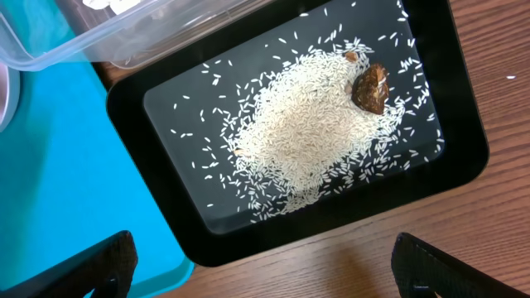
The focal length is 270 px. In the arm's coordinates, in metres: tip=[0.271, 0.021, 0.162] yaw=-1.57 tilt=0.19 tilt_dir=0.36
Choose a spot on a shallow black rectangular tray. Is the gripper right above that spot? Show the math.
Shallow black rectangular tray: at (125, 124)
Where the gripper would land: (275, 141)
Gap right in the image ≈ -0.131 m
Gap up in the image ≈ 0.018 m
Image right, in the arm's axes = (cos(yaw), sin(yaw)) = (cos(-1.57), sin(-1.57)) = (0.001, -1.000)
Image up, in the arm's axes = (-sin(yaw), cos(yaw)) = (1.000, 0.001)
Move = gap right · image right + gap up · image up = -0.131 · (0.001, -1.000) + 0.018 · (1.000, 0.001) = (0.018, 0.131) m
New position = tip + move = (0.271, 0.021) + (0.018, 0.131) = (0.289, 0.152) m
Length of the move = √(0.018² + 0.131²) = 0.132 m
Lined up (within 0.02 m)? 0.132 ≥ 0.02, so no
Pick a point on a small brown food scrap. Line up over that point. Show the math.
Small brown food scrap: at (351, 57)
Where the gripper would land: (275, 141)
Gap right in the image ≈ 0.064 m
Gap up in the image ≈ 0.076 m
Image right, in the arm's axes = (cos(yaw), sin(yaw)) = (cos(-1.57), sin(-1.57)) = (0.001, -1.000)
Image up, in the arm's axes = (-sin(yaw), cos(yaw)) = (1.000, 0.001)
Move = gap right · image right + gap up · image up = 0.064 · (0.001, -1.000) + 0.076 · (1.000, 0.001) = (0.076, -0.064) m
New position = tip + move = (0.271, 0.021) + (0.076, -0.064) = (0.347, -0.043) m
Length of the move = √(0.076² + (-0.064)²) = 0.099 m
Lined up already (within 0.02 m)? 0.099 ≥ 0.02, so no
